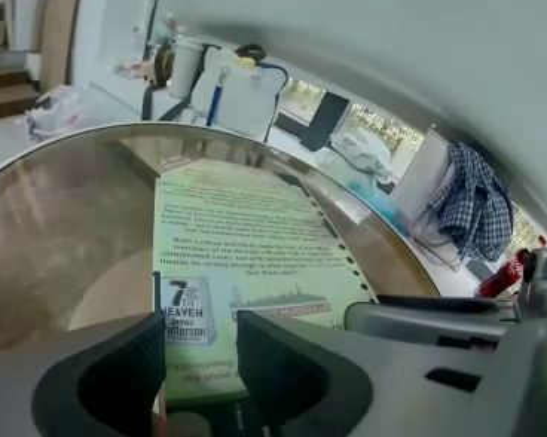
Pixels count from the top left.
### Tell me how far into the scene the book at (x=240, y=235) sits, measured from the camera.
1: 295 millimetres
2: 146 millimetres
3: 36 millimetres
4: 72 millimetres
2: 146 millimetres

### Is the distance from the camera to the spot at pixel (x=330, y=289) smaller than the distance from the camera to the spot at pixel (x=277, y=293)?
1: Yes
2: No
2: No

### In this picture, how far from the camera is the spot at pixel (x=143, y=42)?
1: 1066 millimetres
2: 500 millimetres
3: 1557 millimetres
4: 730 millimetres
4: 730 millimetres

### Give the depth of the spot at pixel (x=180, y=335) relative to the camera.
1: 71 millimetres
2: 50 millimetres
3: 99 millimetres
3: 99 millimetres

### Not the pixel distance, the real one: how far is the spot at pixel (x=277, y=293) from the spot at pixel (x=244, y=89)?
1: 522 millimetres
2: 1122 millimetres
1: 522 millimetres

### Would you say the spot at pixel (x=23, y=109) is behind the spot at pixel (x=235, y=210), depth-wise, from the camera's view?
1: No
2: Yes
2: Yes

